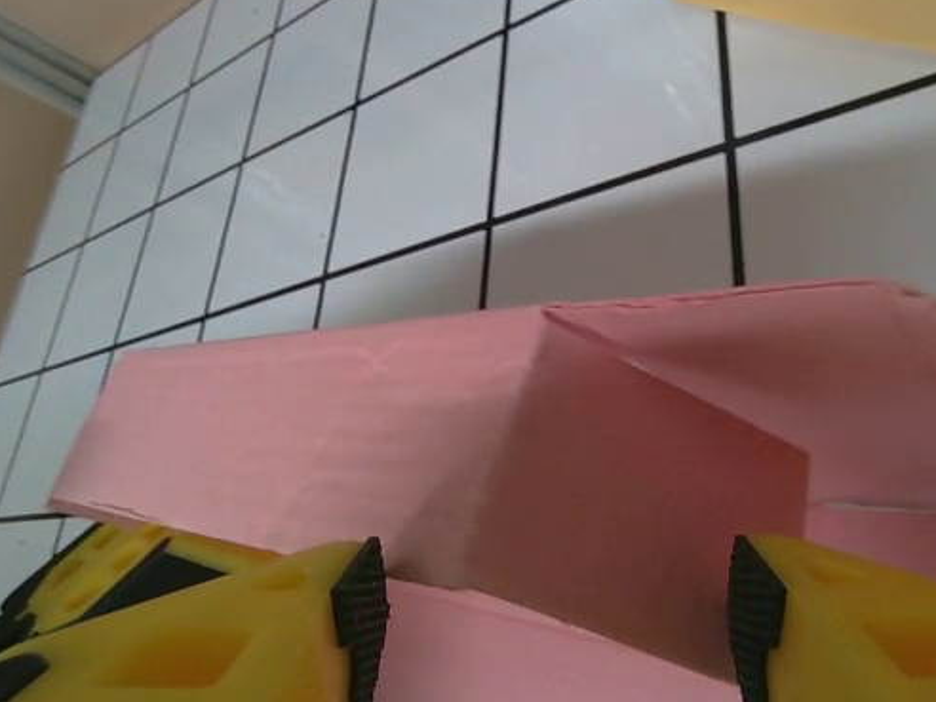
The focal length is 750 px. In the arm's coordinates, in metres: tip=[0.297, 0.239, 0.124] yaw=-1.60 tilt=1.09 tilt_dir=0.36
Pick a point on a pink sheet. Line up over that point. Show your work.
Pink sheet: at (560, 459)
Where the gripper would land: (556, 578)
Gap right in the image ≈ 0.004 m
Gap up in the image ≈ 0.013 m
Image right, in the arm's axes = (cos(yaw), sin(yaw)) = (cos(-1.60), sin(-1.60)) = (-0.029, -1.000)
Image up, in the arm's axes = (-sin(yaw), cos(yaw)) = (1.000, -0.029)
Move = gap right × image right + gap up × image up = 0.004 × (-0.029, -1.000) + 0.013 × (1.000, -0.029) = (0.013, -0.004) m
Goal = tip + move = (0.297, 0.239) + (0.013, -0.004) = (0.310, 0.235) m
Distance to move = √(0.013² + (-0.004)²) = 0.014 m
Lined up already (within 0.02 m)? 0.014 < 0.02, so yes
